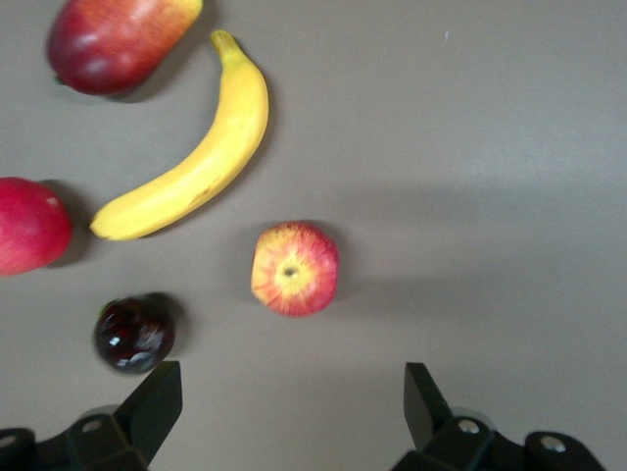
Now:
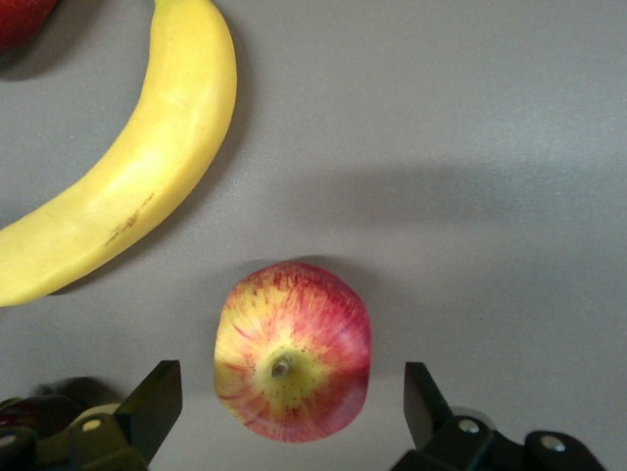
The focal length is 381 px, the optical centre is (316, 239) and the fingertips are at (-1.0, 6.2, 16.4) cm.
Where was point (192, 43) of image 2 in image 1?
[246, 92]
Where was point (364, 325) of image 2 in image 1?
[335, 253]
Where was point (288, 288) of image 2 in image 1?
[295, 230]
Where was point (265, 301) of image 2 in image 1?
[282, 236]
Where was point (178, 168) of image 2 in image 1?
[235, 162]
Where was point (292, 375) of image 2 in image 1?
[295, 276]
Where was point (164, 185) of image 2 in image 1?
[226, 172]
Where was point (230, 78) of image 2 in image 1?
[266, 112]
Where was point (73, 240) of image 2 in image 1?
[172, 201]
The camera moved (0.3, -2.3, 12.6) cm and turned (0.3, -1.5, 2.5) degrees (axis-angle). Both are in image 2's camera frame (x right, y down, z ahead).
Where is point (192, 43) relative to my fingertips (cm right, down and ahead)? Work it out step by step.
Same point in image 1: (246, 92)
Lens distortion: small
Corrected for the turn = (246, 92) rotated by (-0.3, 1.5, -2.5) degrees = (250, 98)
Disparity in x = 250 - 192 = 58 px
Pixels from centre = 250 - 316 = -66 px
Depth = (focal length * move right - pixels from centre * move ahead) / disparity = (381 * 0.3 - (-66) * 12.6) / 58 = (114.3 - (-831.6)) / 58 = 945.9 / 58 = 16.3 cm
Right of the camera = (x - centre x) * depth / focal length = (192 - 316) * 16.3 / 381 = -5.3 cm
Down from the camera = (y - centre y) * depth / focal length = (43 - 239) * 16.3 / 381 = -8.4 cm
Offset = (right, down, depth) - fingertips = (-5.3, -8.4, 16.3) - (-1.0, 6.2, 16.4) = (-4.3, -14.6, -0.1) cm
If I closed now, would that point be between the fingertips? no
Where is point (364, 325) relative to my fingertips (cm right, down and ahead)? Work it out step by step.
Same point in image 1: (335, 253)
Lens distortion: small
Corrected for the turn = (335, 253) rotated by (-0.3, 1.5, -2.5) degrees = (346, 254)
Disparity in y = 254 - 325 = -71 px
Pixels from centre = 254 - 239 = 15 px
Depth = (focal length * move down - pixels from centre * move ahead) / disparity = (381 * (-2.3) - 15 * 12.6) / (-71) = (-876.3 - 189) / (-71) = -1065.3 / (-71) = 15.0 cm
Right of the camera = (x - centre x) * depth / focal length = (364 - 316) * 15.0 / 381 = 1.9 cm
Down from the camera = (y - centre y) * depth / focal length = (325 - 239) * 15.0 / 381 = 3.4 cm
Offset = (right, down, depth) - fingertips = (1.9, 3.4, 15.0) - (-1.0, 6.2, 16.4) = (2.9, -2.8, -1.4) cm
If I closed now, would that point be between the fingertips? no
